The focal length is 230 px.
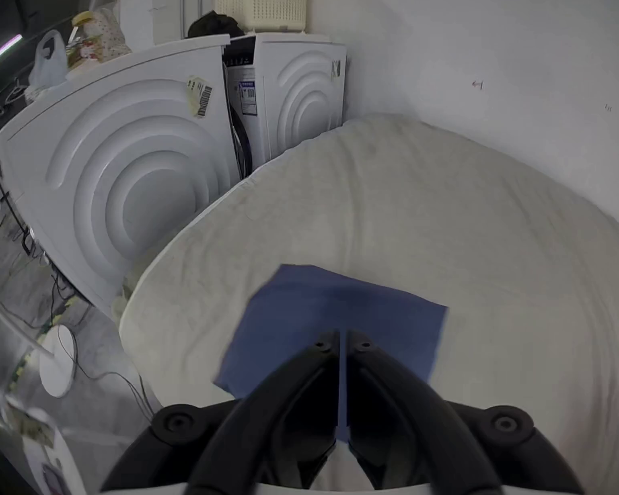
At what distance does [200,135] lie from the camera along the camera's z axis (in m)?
0.468

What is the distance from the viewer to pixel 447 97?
0.743 metres

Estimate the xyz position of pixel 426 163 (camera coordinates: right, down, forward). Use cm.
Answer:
(30.9, -22.5, 53.1)

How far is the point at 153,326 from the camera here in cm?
28.3

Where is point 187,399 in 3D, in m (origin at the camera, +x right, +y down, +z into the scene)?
(-0.153, 0.184, 0.217)

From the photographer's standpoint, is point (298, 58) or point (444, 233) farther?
point (298, 58)

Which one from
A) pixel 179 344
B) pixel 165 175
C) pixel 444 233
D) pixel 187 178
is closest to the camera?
pixel 179 344

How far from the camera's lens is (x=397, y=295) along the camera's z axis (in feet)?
0.861

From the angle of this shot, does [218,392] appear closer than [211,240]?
Yes

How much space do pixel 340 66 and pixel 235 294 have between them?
93.4cm

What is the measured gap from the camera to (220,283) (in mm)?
321

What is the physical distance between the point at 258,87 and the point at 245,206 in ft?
1.293

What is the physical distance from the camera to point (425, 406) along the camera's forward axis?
50mm

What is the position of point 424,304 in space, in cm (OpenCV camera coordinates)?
(13.9, 7.3, 25.4)

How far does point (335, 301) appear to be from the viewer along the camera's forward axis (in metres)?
0.265

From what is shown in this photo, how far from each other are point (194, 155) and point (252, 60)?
0.320 metres

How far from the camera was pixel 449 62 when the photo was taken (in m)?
0.633

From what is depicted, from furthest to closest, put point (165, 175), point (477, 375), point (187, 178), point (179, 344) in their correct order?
point (187, 178)
point (165, 175)
point (179, 344)
point (477, 375)

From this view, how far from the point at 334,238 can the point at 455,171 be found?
428 mm

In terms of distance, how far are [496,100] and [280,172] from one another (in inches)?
37.84

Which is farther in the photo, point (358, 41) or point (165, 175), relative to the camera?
point (358, 41)

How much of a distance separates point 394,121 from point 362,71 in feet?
1.371

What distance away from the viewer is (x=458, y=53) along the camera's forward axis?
57.9 cm
